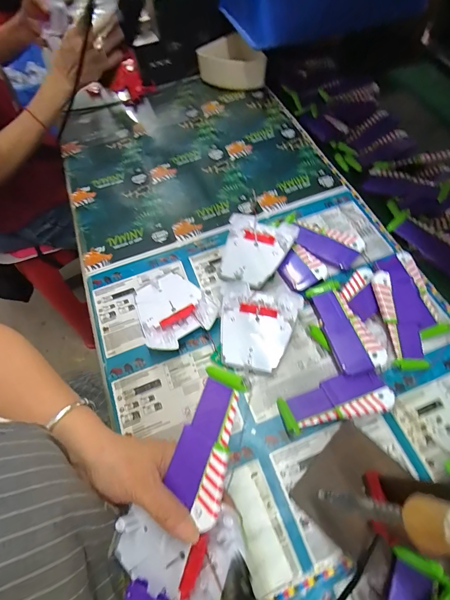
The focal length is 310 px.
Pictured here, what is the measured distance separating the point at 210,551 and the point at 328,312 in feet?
0.898

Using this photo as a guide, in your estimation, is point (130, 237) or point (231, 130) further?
point (231, 130)

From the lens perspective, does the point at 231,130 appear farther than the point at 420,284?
Yes

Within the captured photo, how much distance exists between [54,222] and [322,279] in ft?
2.114

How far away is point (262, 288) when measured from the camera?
0.419 metres

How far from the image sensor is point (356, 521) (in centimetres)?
28.8

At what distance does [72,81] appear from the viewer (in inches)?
21.22

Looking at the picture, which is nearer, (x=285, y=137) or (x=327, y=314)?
(x=327, y=314)

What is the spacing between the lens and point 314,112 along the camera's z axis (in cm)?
60.4

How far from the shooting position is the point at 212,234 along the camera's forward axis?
1.585 feet

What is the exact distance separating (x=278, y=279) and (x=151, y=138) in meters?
0.390

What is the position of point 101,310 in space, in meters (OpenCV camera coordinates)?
(-0.172, 0.014, 0.432)

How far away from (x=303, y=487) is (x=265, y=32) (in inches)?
26.16

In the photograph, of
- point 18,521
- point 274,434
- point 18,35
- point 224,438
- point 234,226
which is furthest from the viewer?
point 18,35

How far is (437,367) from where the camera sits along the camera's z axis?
372mm

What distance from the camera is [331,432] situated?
1.133 feet

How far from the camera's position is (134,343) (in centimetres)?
40.4

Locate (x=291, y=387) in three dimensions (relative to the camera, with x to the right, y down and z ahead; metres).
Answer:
(0.080, 0.105, 0.374)

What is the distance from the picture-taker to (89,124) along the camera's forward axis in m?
0.621

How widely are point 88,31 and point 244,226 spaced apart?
0.379 m

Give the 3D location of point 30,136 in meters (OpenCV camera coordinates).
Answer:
(-0.364, -0.305, 0.583)

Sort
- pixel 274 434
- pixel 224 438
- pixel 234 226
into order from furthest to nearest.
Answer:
pixel 234 226, pixel 274 434, pixel 224 438

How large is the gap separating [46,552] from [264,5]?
68.5 cm
